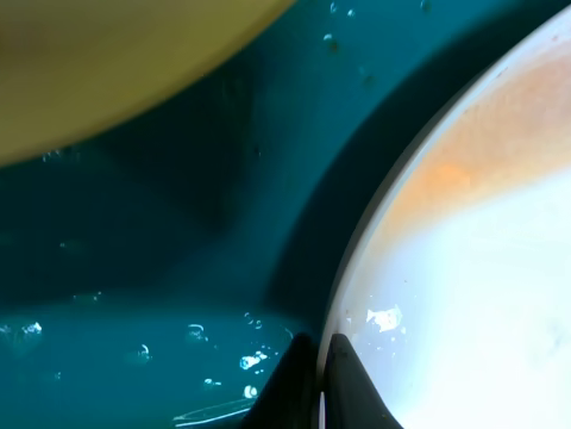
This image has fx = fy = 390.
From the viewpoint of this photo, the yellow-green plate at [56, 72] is 6.7 cm away.
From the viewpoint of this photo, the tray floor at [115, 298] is 9.2 cm away.
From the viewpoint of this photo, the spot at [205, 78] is 7.5 cm away.
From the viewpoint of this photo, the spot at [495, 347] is 11.2 cm away.
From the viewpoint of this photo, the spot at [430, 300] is 10.2 cm away.
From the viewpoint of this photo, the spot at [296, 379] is 7.0 cm away.
